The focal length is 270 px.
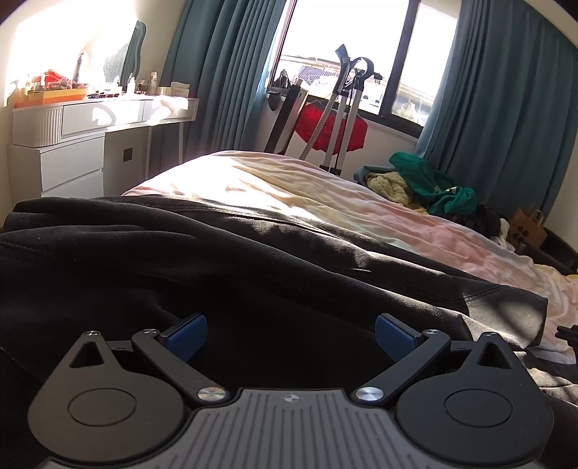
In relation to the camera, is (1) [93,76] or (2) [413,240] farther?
(1) [93,76]

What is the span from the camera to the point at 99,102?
2.473ft

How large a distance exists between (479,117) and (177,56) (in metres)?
2.11

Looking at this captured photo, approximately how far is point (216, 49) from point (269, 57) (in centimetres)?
38.8

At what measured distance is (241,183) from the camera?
48.2cm

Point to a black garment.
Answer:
(224, 259)

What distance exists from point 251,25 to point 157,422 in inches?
77.21

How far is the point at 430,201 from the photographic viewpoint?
133.3 centimetres

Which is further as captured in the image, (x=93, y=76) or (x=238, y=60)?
(x=238, y=60)

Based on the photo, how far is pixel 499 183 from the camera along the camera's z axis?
1407mm

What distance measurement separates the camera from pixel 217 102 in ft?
5.16

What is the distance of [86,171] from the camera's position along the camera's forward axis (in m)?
0.84

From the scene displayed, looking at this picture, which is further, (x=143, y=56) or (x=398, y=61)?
(x=398, y=61)

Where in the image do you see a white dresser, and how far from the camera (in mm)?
(80, 144), 749 mm

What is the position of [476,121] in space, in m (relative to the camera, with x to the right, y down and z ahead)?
(1.189, -0.839, 1.271)

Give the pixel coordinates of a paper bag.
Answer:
[527, 227]

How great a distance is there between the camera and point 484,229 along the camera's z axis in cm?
115.6

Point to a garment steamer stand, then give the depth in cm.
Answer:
(343, 108), 111.1 cm

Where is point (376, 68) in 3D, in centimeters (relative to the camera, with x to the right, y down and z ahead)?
(58.7, -127.3, 148.2)

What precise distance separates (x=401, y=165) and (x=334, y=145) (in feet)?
1.44

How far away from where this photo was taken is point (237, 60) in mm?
1408
